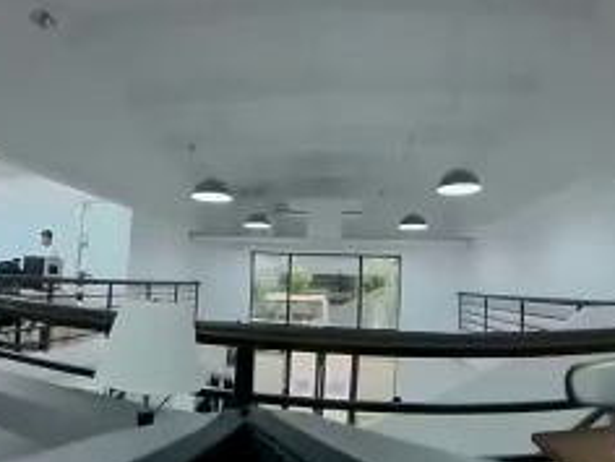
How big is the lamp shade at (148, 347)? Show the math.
True size ≈ 18.9 cm
Endpoints: (148, 301), (148, 403)
Size in the image = 403 - 301 = 102 px
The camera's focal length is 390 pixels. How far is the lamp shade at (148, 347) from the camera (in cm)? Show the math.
Depth = focal length × true size / size in the image = 390 × 18.9 / 102 = 72.3 cm
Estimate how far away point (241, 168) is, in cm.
720.8
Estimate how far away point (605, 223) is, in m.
3.662
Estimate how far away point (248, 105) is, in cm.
530.0
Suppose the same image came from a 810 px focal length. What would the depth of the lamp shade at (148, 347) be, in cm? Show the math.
Depth = focal length × true size / size in the image = 810 × 18.9 / 102 = 150.1 cm
